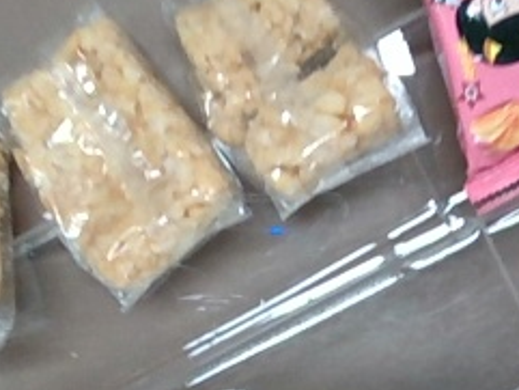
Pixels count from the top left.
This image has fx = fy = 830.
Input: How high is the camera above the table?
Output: about 37.7 centimeters
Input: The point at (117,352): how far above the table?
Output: about 0.0 centimeters
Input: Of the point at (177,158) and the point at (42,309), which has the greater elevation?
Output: the point at (177,158)
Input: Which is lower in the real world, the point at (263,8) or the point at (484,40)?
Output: the point at (263,8)
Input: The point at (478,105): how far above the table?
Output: about 6.4 centimeters
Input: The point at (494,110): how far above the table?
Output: about 6.4 centimeters
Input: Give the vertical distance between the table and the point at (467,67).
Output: about 6.5 centimeters
